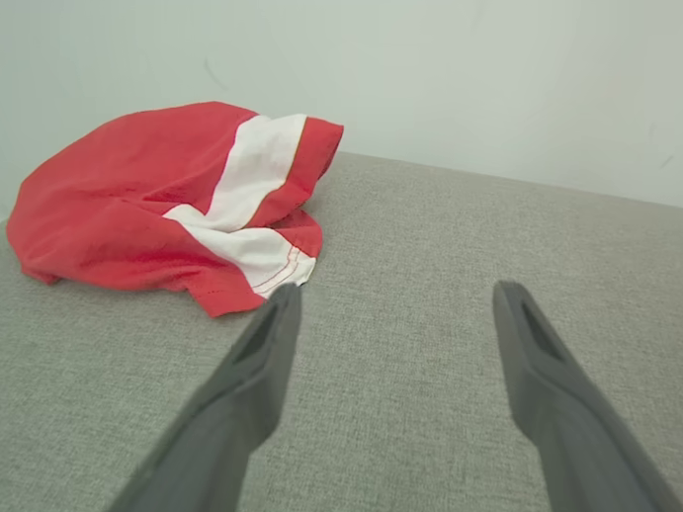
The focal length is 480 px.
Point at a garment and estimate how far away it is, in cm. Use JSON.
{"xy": [156, 208], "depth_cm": 26.1}
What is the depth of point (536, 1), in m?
0.517
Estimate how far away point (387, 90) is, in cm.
58.1
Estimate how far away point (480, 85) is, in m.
0.567
